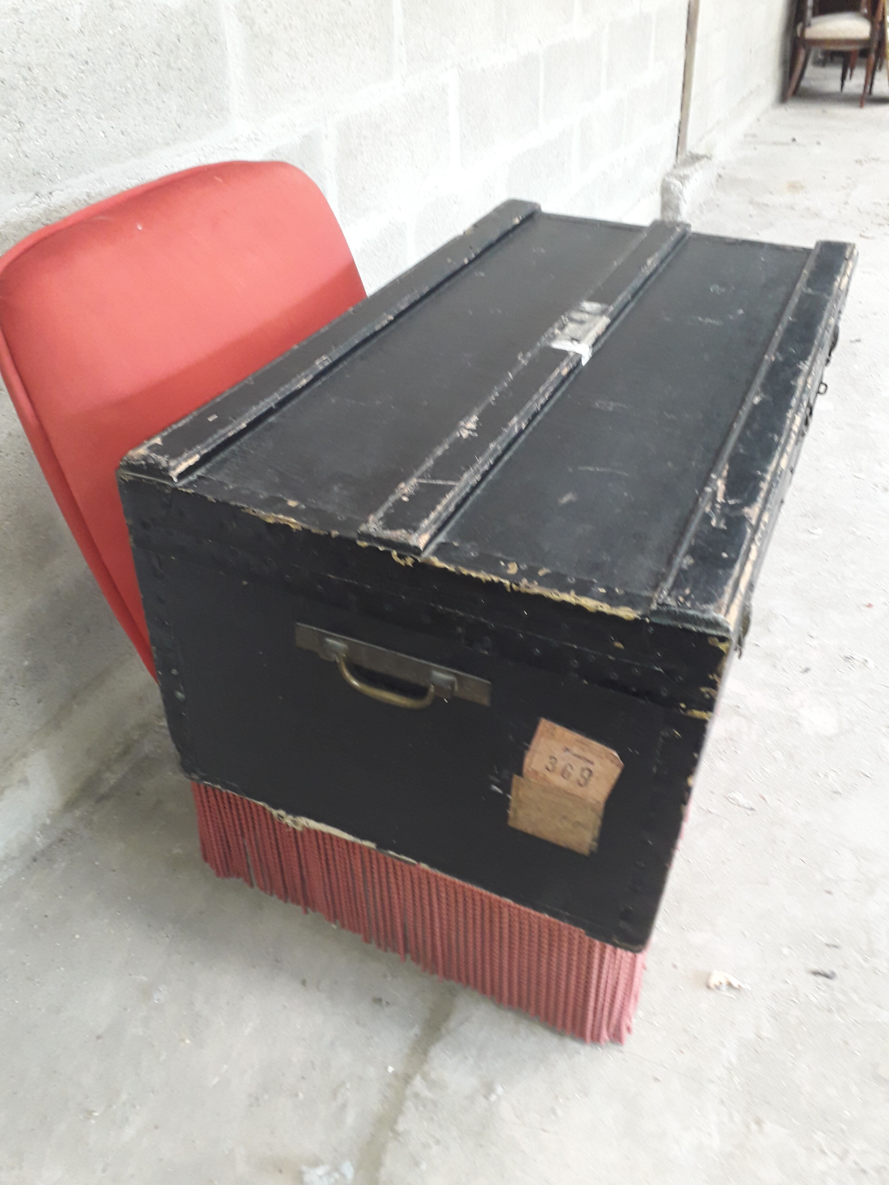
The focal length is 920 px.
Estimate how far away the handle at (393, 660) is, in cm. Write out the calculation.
Edges: (296, 645), (489, 704)
Real span ~ 16.4 cm
Span in pixels = sqrt((489 - 296)**2 + (704 - 645)**2) = 202 px
Depth = focal length * real span / span in pixels = 920 * 16.4 / 202 = 74.7 cm
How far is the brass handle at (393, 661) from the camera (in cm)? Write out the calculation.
Edges: (296, 644), (489, 703)
Real span ~ 16.5 cm
Span in pixels = sqrt((489 - 296)**2 + (703 - 644)**2) = 202 px
Depth = focal length * real span / span in pixels = 920 * 16.5 / 202 = 75.1 cm
